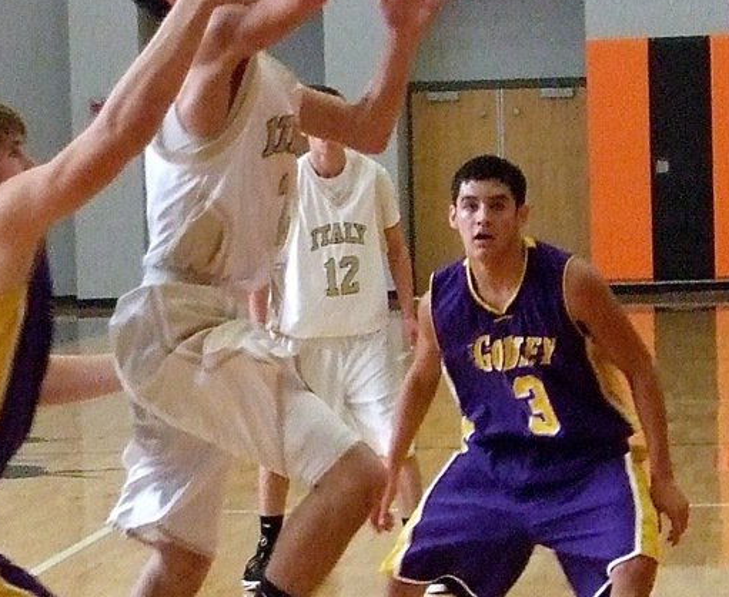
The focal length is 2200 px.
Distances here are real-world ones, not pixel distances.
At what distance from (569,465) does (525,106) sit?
1715cm

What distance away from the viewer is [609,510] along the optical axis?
4989mm

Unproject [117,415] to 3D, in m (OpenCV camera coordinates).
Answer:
(-1.42, 0.67, 12.64)

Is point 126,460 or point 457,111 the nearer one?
point 126,460

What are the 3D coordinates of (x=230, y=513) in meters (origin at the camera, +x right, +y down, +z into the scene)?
(-0.54, 0.87, 8.86)

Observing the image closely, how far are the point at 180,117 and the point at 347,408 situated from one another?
3.33 meters

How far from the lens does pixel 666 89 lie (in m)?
21.4

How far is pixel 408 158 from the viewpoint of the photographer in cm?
2218

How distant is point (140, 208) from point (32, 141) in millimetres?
1293

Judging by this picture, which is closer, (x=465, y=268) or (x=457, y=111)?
(x=465, y=268)

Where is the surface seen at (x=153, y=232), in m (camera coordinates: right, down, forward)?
(-0.42, -0.13, 4.39)

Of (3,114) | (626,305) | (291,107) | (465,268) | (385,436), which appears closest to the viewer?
(3,114)

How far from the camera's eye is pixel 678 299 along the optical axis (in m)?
20.8

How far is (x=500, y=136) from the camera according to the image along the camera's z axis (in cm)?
2213

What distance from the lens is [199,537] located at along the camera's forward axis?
4.40m

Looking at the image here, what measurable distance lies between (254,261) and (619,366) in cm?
111

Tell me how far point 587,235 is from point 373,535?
1425 cm

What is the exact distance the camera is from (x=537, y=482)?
5078 mm

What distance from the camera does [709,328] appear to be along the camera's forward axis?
56.9 feet

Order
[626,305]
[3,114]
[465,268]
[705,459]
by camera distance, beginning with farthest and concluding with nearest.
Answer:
1. [626,305]
2. [705,459]
3. [465,268]
4. [3,114]

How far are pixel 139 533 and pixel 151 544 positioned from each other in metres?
0.03

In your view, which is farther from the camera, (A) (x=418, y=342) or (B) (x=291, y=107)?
(A) (x=418, y=342)

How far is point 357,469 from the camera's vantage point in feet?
13.9
